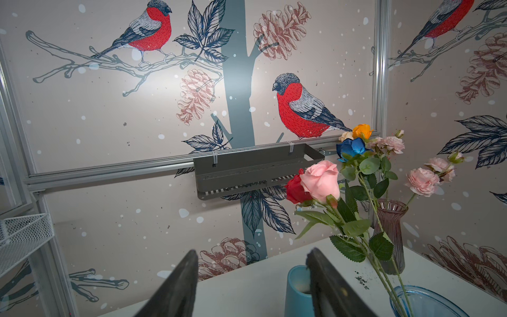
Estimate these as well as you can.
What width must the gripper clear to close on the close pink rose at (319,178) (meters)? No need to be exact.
around 0.05 m

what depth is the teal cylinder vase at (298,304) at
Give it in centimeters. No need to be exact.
around 32 cm

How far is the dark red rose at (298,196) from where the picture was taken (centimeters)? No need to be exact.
around 29 cm

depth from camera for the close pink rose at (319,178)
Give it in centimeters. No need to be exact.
around 25 cm

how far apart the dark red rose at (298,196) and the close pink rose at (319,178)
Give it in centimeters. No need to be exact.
around 6 cm

